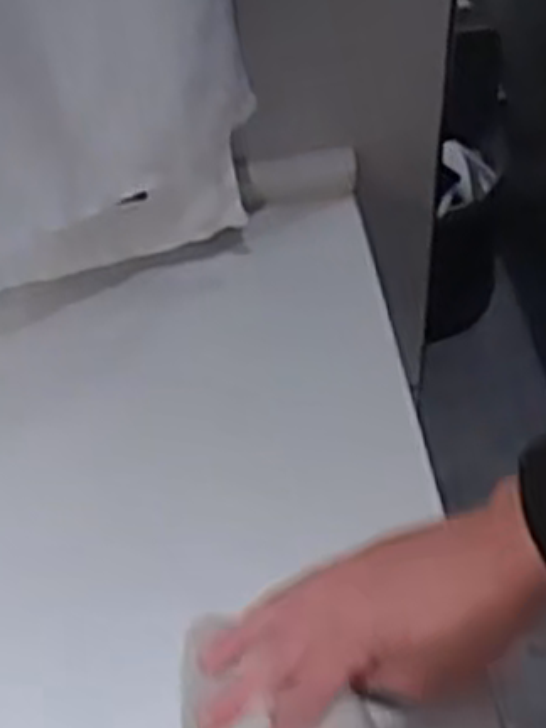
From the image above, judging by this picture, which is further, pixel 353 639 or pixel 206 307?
pixel 206 307

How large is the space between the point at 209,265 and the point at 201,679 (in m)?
0.260

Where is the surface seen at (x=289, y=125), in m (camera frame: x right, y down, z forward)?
(0.010, -0.143, 0.766)

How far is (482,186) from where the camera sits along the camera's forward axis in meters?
1.454

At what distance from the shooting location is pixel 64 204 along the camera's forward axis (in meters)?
0.669

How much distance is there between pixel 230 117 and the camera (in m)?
0.674

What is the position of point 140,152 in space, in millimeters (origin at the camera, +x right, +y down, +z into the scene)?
(-69, -110, 656)

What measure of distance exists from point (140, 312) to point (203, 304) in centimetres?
3.9

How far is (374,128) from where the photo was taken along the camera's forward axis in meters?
0.796

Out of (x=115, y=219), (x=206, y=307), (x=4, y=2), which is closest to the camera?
(x=4, y=2)

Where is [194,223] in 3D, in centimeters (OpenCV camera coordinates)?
(-4.5, -8.0, 72.7)

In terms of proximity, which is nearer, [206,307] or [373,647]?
[373,647]

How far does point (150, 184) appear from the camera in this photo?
0.681 metres

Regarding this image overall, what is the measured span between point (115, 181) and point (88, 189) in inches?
0.58

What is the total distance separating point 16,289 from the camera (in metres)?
0.755

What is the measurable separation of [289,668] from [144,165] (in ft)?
0.863

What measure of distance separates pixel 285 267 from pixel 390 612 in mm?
279

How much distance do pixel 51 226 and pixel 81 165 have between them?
44mm

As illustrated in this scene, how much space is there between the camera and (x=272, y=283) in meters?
0.787

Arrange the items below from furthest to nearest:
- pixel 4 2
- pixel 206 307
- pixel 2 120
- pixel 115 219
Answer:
pixel 206 307 → pixel 115 219 → pixel 2 120 → pixel 4 2

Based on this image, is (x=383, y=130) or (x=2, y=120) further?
(x=383, y=130)

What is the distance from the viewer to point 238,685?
59.7 centimetres

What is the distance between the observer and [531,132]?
1628 millimetres
